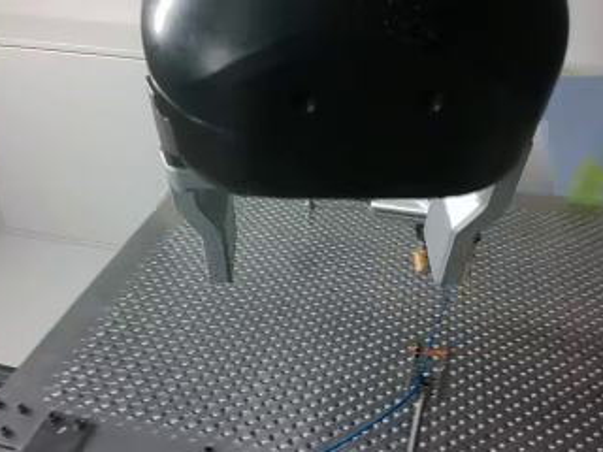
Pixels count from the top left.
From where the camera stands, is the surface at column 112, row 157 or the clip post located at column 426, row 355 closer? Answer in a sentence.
The clip post located at column 426, row 355 is nearer.

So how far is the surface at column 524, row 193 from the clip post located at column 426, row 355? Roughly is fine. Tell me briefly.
approx 57 cm

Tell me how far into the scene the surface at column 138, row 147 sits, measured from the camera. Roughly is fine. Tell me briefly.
177 cm.

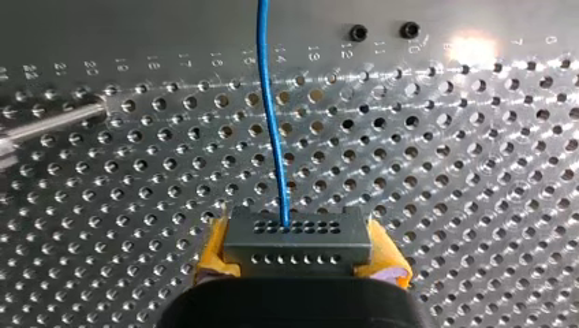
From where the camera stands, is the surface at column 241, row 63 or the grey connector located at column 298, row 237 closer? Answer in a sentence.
The grey connector located at column 298, row 237 is nearer.

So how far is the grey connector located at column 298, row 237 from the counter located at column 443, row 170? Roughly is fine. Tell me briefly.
approx 18 cm

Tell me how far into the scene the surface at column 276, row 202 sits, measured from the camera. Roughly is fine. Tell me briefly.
28 cm.

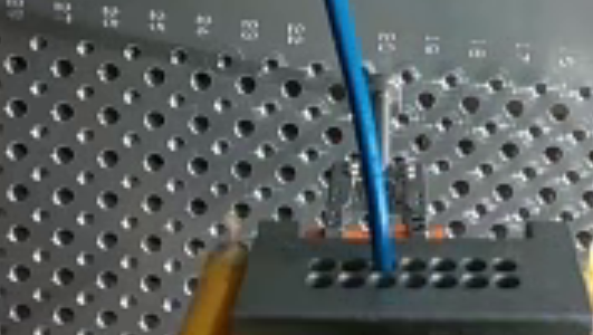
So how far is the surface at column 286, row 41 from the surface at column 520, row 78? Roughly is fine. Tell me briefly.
approx 10 cm

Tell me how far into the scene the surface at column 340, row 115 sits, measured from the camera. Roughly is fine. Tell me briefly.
45 cm.

